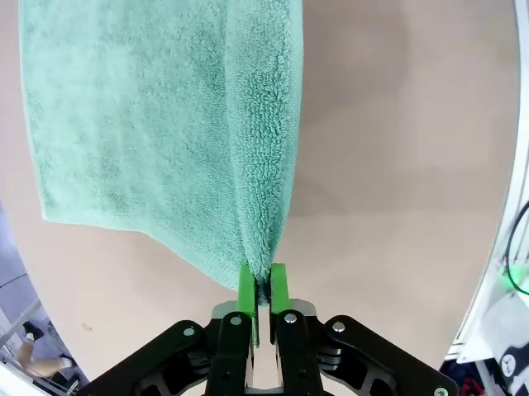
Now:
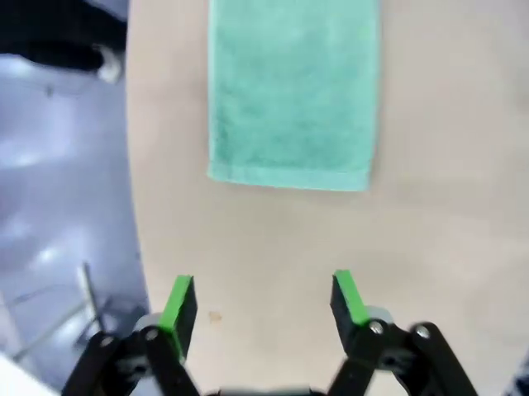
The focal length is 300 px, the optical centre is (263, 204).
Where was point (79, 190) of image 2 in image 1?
hidden
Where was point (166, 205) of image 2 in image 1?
[28, 237]
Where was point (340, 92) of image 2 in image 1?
[111, 132]
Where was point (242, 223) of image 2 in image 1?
[75, 256]
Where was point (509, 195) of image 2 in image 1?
[353, 237]
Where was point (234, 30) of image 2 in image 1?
[31, 78]
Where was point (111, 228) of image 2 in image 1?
hidden
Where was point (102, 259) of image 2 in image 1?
hidden
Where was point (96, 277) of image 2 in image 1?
hidden
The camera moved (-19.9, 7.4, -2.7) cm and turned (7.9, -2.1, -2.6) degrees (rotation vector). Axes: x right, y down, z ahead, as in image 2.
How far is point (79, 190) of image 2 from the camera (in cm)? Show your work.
In image 1: hidden, so can't triangulate
Estimated depth ≈ 150.3 cm
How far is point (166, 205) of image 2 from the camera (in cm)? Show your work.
In image 1: (28, 237)
Lens distortion: too large to triangulate
Estimated depth ≈ 35.5 cm
